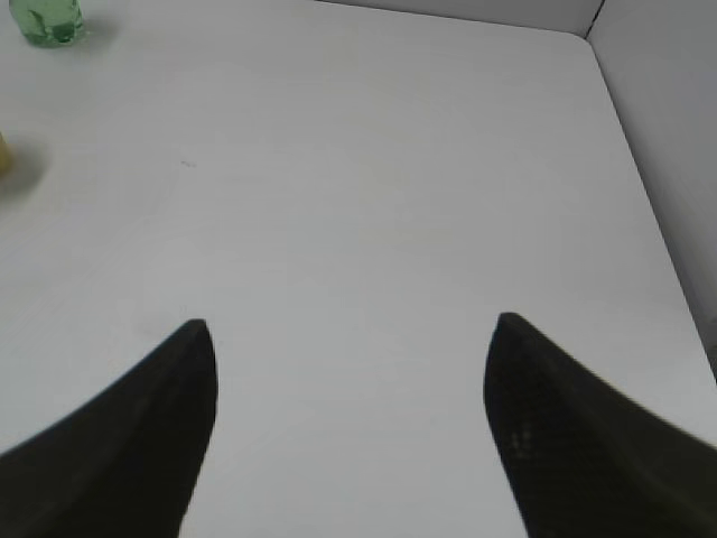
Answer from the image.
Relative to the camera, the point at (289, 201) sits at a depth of 43.8 cm.
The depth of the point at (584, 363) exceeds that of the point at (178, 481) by 27.7 cm.
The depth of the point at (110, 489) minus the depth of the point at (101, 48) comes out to -46.6 cm.
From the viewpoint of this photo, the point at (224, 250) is 40.1 cm away.
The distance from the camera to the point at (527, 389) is 10.0 cm.
